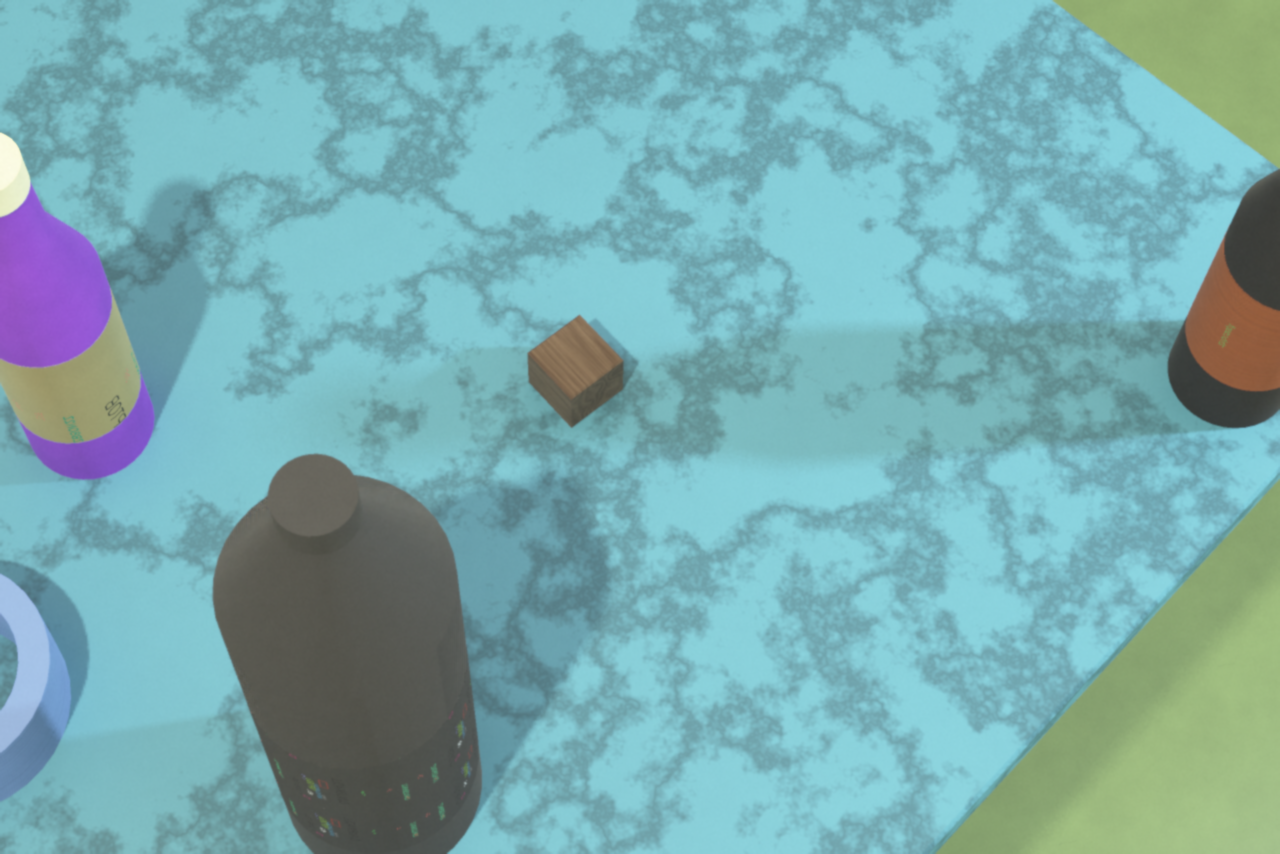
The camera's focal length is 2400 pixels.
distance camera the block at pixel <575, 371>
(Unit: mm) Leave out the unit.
1127
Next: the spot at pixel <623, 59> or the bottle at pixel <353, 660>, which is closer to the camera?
bottle at pixel <353, 660>
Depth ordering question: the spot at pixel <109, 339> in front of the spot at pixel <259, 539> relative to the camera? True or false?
false
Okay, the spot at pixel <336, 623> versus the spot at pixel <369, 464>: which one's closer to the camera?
spot at pixel <336, 623>
